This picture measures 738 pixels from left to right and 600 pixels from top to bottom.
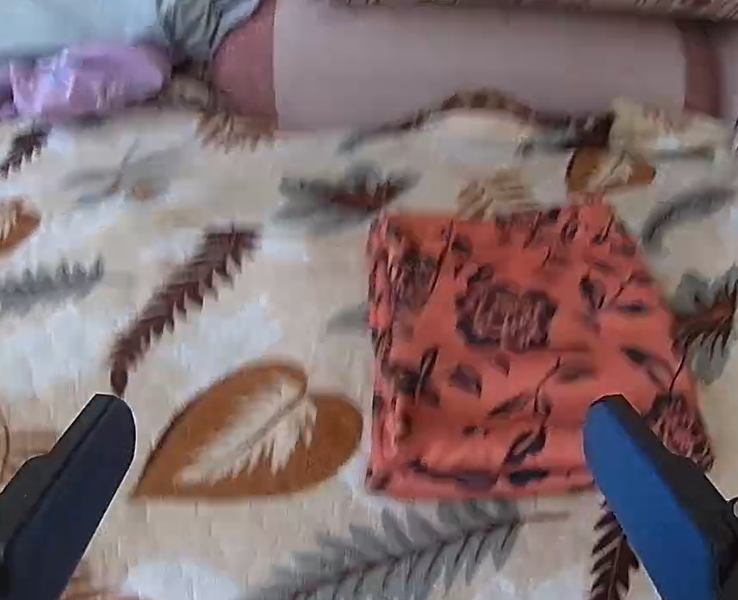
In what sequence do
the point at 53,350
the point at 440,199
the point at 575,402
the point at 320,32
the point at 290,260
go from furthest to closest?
1. the point at 320,32
2. the point at 440,199
3. the point at 290,260
4. the point at 53,350
5. the point at 575,402

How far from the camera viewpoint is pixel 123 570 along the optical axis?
10.12 inches

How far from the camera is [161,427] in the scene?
0.338m

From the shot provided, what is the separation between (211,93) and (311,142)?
6.88 inches

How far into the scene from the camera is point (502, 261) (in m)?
0.413

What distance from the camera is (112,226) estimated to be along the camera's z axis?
0.483 meters

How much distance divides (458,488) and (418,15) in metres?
0.577

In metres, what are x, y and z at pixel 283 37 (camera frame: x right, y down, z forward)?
(-0.112, -0.344, 0.629)

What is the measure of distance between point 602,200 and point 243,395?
447 mm

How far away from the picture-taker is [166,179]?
55.6 cm

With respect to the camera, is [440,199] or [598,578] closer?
[598,578]

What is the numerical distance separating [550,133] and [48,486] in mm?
672

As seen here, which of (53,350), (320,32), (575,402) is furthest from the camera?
(320,32)

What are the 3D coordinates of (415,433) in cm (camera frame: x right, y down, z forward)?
(2.7, 7.6, 29.5)

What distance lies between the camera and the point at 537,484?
0.299 m

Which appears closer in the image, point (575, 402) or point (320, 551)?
point (320, 551)

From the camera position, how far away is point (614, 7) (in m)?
0.574

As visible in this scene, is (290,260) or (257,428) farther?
(290,260)

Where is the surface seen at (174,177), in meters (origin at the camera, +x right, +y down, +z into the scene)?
(-0.222, -0.136, 0.560)

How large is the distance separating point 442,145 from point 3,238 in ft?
1.730

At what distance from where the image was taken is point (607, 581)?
10.30 inches

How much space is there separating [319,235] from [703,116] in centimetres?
62.1

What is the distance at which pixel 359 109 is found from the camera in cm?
67.0
